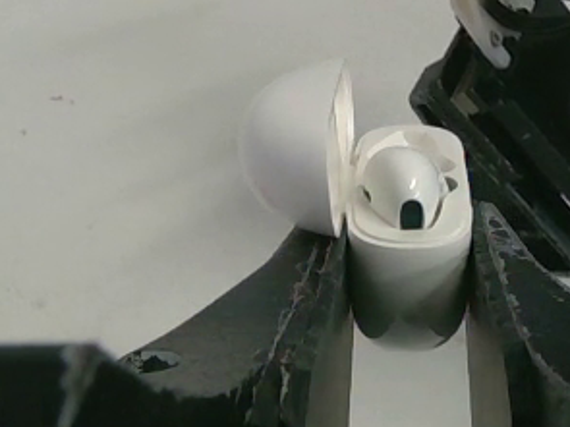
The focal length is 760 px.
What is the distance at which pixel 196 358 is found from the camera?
7.8cm

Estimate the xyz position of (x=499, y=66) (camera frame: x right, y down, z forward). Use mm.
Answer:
(74, -50, 251)

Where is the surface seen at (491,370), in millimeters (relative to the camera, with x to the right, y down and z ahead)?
(24, 19, 90)

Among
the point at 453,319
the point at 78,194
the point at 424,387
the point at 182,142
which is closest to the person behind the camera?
the point at 453,319

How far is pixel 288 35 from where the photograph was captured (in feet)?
1.501

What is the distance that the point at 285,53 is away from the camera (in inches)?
17.62

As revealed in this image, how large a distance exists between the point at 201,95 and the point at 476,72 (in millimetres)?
195

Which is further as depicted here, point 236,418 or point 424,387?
point 424,387

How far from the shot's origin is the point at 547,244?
28.2 cm

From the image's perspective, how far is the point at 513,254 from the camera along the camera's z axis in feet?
0.360

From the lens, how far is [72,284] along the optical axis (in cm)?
33.0

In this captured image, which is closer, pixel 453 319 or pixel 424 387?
pixel 453 319

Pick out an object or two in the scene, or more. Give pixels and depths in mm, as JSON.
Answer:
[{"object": "case", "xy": [408, 283], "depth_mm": 118}]

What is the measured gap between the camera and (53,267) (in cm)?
33.3

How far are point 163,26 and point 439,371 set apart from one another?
25.5cm

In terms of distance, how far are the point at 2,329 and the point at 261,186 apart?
22.1 cm

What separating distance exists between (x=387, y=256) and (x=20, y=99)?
320mm

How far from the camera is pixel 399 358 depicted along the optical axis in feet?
1.061
